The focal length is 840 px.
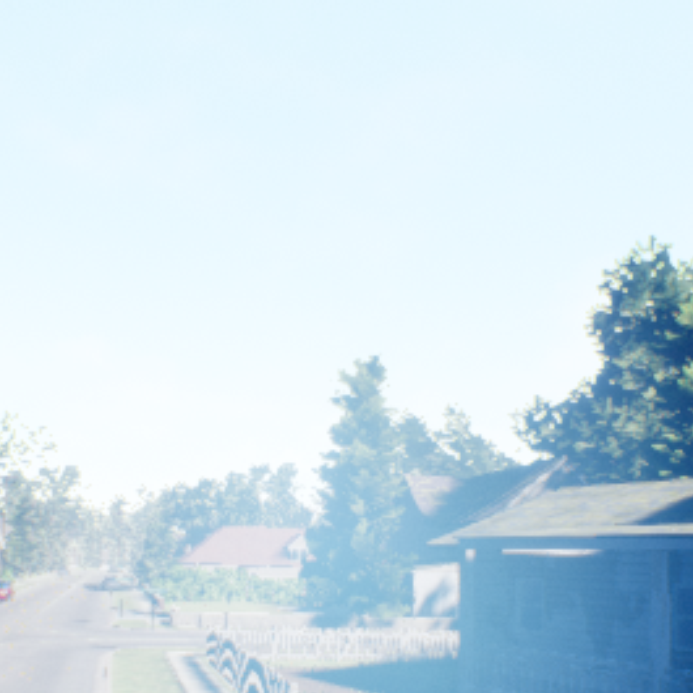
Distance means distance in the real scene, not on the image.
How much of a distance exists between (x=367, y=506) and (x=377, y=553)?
3.81m

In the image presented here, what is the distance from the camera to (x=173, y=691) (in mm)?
21024

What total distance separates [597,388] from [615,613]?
137ft

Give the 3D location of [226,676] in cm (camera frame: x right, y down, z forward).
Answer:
(-367, 1012, 2392)

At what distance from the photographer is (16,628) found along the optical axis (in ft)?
125

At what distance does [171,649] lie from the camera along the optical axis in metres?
31.1

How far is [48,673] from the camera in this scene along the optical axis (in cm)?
2402

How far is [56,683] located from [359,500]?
26.7 metres

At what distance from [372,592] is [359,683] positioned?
22.0 m

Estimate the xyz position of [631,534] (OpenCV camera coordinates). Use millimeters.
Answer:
(5286, 3665, 15625)

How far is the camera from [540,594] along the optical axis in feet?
78.0

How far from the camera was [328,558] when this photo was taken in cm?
4676

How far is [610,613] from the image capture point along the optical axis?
21481mm

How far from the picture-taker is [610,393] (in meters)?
59.2

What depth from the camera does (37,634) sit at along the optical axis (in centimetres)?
3593

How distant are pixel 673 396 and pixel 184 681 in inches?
972

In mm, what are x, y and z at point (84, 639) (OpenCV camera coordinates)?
(-11490, 13007, 34418)
